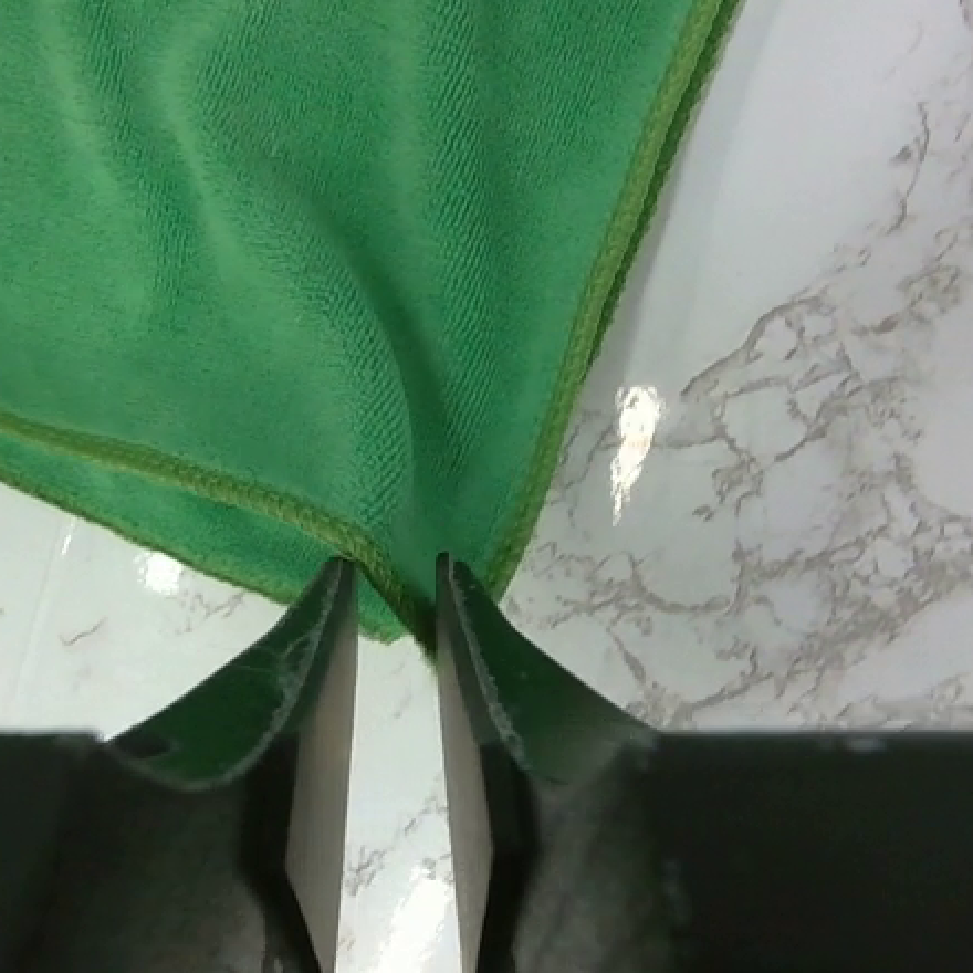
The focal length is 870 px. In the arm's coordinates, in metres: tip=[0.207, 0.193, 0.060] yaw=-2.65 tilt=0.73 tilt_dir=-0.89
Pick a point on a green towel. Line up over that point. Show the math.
Green towel: pixel (224, 233)
Where the gripper would land: (415, 542)
Offset right in the picture ≈ -0.041 m
Offset up in the picture ≈ 0.063 m
Picture right, in the arm's axes = (cos(yaw), sin(yaw)) = (cos(-2.65), sin(-2.65)) = (-0.882, -0.472)
Picture up, in the arm's axes = (-sin(yaw), cos(yaw)) = (0.472, -0.882)
Move = offset right × picture right + offset up × picture up = -0.041 × (-0.882, -0.472) + 0.063 × (0.472, -0.882) = (0.066, -0.036) m
New position = tip + move = (0.207, 0.193) + (0.066, -0.036) = (0.273, 0.157) m
Distance to move = √(0.066² + (-0.036)²) = 0.075 m
Lined up before moving (within 0.02 m)? 0.075 ≥ 0.02, so no
